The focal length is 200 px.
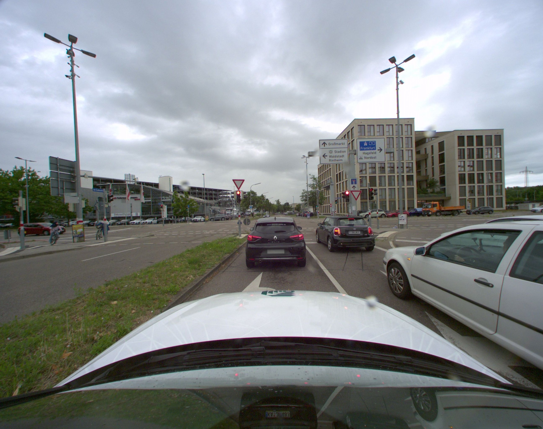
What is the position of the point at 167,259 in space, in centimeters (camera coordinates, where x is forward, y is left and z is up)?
(710, 378, -159)

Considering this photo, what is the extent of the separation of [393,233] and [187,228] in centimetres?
2133

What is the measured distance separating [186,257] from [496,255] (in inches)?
276

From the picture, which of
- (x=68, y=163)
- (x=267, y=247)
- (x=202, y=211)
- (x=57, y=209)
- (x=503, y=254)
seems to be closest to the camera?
(x=503, y=254)

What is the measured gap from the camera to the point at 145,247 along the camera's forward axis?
10.5 m

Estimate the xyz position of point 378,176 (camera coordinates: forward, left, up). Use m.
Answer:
(56.11, -28.38, 10.16)

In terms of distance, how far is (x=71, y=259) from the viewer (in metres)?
7.91

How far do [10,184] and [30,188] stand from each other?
98.9 inches

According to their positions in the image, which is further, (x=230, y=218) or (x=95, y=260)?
(x=230, y=218)

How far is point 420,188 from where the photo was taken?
62048 mm

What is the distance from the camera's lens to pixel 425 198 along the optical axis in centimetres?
5855

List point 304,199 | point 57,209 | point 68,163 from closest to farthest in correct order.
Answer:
1. point 68,163
2. point 57,209
3. point 304,199

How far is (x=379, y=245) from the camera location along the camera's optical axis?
907 centimetres

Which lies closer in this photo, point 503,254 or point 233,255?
point 503,254

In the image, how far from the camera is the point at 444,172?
2866 inches

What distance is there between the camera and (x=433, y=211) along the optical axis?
36978 millimetres

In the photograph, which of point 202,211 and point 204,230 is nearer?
point 204,230

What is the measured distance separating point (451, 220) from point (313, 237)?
23.6 m

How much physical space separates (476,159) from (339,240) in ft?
248

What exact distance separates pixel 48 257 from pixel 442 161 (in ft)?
274

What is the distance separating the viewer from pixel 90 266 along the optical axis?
656 centimetres

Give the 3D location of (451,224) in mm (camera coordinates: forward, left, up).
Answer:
(20333, -17643, -1065)

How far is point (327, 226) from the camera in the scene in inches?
312
